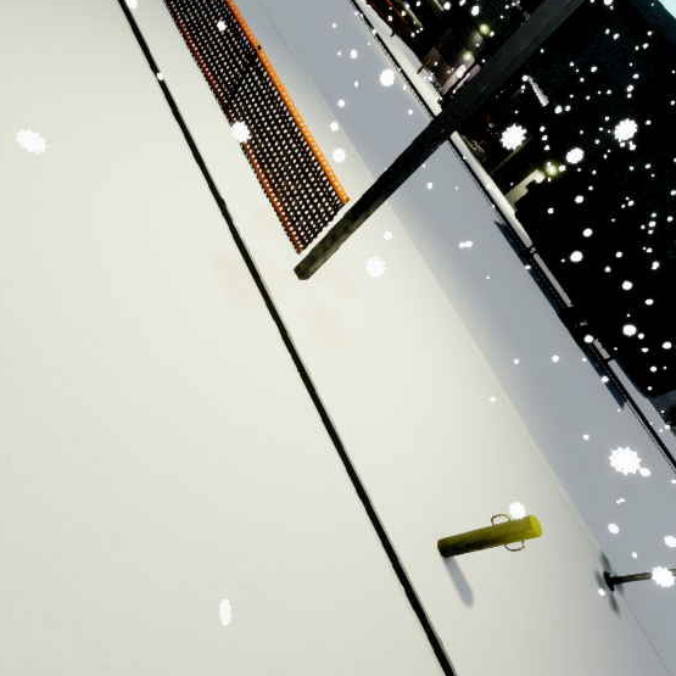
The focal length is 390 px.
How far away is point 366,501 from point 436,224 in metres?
10.6

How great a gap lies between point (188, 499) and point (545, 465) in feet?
23.6

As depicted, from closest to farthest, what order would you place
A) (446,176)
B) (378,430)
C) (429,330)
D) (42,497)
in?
(42,497) → (378,430) → (429,330) → (446,176)

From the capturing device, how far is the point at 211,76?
21.9ft

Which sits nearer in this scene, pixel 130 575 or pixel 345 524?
pixel 130 575

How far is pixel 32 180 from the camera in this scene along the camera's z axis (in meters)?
3.65

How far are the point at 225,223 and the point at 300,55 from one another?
33.3 feet

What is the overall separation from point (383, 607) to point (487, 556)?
1992 millimetres

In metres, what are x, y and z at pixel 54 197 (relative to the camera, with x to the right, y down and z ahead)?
(-2.67, -1.30, 3.71)

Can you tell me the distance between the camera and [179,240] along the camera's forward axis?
452 centimetres

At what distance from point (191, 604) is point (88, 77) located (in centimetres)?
601

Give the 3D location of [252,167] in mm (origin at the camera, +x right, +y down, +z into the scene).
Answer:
(-1324, -2621, 6171)

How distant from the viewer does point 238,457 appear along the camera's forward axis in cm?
351

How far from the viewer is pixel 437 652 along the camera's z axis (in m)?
3.76

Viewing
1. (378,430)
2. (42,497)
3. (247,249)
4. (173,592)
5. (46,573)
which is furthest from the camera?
(247,249)

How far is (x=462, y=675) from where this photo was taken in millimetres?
3669

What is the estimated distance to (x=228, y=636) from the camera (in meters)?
2.69

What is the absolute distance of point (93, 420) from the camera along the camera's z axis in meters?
2.89

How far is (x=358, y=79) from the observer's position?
53.7 feet

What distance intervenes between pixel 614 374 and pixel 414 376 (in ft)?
61.5

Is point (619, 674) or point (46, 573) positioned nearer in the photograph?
point (46, 573)

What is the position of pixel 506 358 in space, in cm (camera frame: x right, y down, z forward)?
(450, 59, 1047)
